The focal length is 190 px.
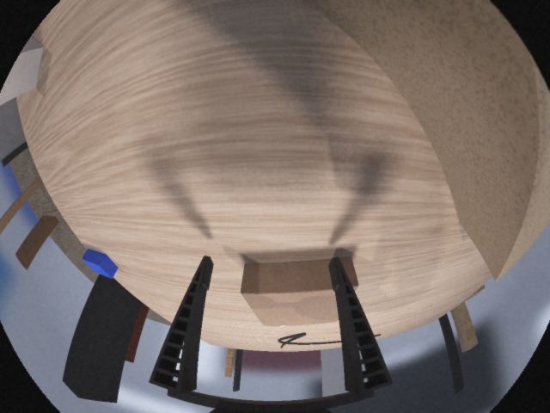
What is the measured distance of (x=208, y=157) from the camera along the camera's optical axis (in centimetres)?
9.2

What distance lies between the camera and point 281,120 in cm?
7.9

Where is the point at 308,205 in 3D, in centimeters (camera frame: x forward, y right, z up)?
(11.1, 2.0, 0.1)

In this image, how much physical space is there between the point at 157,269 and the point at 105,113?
173mm

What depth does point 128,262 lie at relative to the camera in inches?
6.99

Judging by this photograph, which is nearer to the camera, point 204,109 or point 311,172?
point 204,109

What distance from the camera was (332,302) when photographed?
14.1 centimetres

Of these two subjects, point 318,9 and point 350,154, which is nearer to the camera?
point 318,9

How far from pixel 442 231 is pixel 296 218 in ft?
0.490

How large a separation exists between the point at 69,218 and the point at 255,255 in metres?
0.258

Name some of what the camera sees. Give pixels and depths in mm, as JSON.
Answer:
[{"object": "box", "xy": [293, 292], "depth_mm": 127}, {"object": "block", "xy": [100, 262], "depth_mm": 161}]

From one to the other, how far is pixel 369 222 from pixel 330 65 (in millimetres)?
102

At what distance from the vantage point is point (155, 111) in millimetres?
74

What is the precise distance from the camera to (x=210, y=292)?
20.0 centimetres

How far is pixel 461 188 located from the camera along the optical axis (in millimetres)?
71

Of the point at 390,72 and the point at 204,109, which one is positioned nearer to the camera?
the point at 390,72

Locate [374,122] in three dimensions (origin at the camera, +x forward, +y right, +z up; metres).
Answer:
(0.076, 0.049, 0.042)

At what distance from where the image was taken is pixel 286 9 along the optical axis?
0.045m
